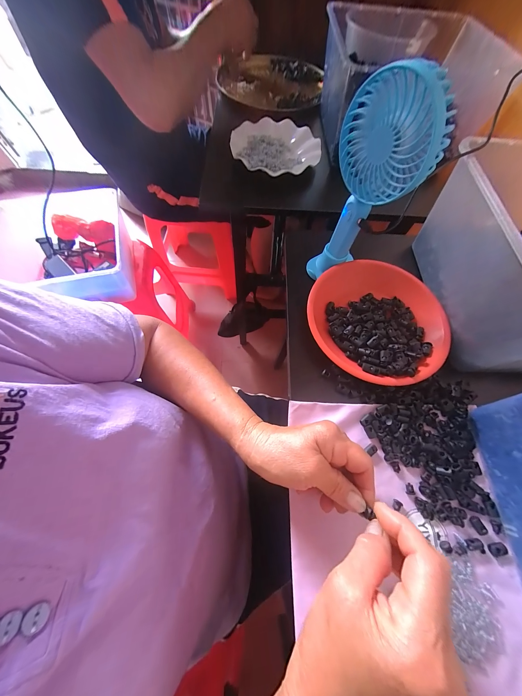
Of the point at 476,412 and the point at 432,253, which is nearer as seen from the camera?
the point at 476,412

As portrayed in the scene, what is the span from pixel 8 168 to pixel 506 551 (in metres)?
2.425

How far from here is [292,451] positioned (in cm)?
20.3

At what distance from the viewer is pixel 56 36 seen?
0.396 meters

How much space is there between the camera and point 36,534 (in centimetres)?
13.6

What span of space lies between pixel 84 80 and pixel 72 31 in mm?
79

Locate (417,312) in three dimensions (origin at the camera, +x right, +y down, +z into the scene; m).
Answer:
(0.240, -0.055, 0.348)

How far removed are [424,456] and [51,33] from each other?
0.876 m

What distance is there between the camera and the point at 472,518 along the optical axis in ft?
0.814

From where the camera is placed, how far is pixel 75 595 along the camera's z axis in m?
0.145

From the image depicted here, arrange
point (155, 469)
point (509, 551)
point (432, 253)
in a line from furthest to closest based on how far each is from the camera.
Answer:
point (432, 253) > point (509, 551) > point (155, 469)

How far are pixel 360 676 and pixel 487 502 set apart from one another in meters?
0.236

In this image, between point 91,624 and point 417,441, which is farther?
point 417,441

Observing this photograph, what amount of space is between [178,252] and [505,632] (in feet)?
5.437

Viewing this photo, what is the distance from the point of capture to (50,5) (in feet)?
1.164

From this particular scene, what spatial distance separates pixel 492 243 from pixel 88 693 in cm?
49.1

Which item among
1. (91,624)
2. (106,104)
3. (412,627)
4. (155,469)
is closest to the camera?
(412,627)

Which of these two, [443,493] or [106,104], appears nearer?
[443,493]

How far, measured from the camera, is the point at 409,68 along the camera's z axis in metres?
0.180

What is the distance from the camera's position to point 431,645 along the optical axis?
11.8 cm

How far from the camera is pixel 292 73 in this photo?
24.73 inches

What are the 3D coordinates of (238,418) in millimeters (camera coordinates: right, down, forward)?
(-24, 75, 243)

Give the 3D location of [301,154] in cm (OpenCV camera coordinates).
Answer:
(8.6, -41.1, 48.2)
